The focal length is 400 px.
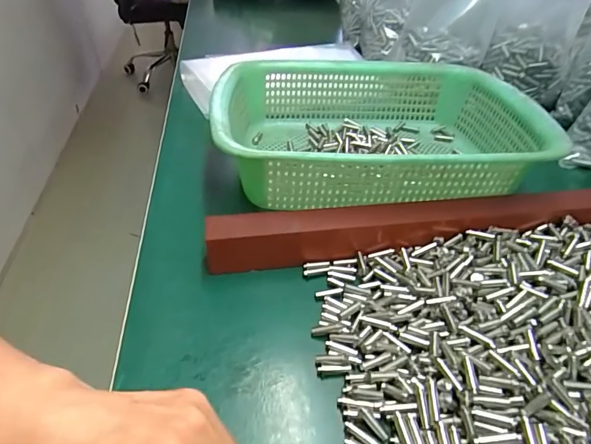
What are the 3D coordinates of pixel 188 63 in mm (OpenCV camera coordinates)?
(-149, -221, 559)

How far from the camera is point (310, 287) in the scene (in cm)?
30.5

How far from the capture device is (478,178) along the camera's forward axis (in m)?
0.33

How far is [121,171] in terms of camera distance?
6.533ft

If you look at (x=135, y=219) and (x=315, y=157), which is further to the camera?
(x=135, y=219)

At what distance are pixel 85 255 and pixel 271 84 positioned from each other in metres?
1.90

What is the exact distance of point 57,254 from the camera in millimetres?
1996

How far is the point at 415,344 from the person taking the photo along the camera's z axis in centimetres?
26.3

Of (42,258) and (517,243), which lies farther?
(42,258)

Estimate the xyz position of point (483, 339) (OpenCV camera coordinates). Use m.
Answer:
(0.121, 0.076, 0.258)

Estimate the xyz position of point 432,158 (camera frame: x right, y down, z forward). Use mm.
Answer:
(103, -48, 302)

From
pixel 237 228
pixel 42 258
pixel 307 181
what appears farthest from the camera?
pixel 42 258

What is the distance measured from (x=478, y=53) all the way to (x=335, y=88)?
206 mm

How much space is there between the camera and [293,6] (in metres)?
1.06

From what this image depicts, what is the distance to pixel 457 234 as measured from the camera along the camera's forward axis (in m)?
0.33

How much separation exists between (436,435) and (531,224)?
0.21 m

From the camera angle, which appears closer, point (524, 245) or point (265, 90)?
point (524, 245)

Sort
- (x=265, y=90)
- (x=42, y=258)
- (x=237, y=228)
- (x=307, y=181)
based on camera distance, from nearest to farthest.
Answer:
(x=237, y=228), (x=307, y=181), (x=265, y=90), (x=42, y=258)

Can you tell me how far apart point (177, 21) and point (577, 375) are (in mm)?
2567

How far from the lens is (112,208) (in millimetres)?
2021

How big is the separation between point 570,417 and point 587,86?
43.3cm

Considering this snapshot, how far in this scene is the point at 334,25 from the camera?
1049mm

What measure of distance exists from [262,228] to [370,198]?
102 mm
